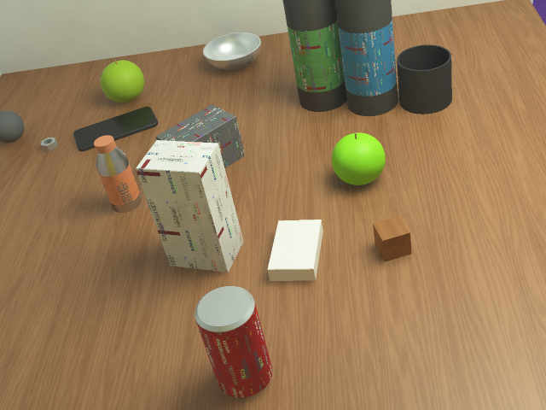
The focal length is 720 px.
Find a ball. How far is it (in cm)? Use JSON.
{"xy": [10, 126], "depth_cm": 133.3}
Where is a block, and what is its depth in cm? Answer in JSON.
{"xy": [392, 238], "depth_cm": 93.2}
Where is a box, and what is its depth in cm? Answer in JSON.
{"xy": [295, 250], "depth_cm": 96.7}
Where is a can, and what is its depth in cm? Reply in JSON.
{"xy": [234, 341], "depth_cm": 75.8}
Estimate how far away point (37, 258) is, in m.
1.08
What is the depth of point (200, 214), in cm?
93.0
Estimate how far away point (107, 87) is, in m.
1.37
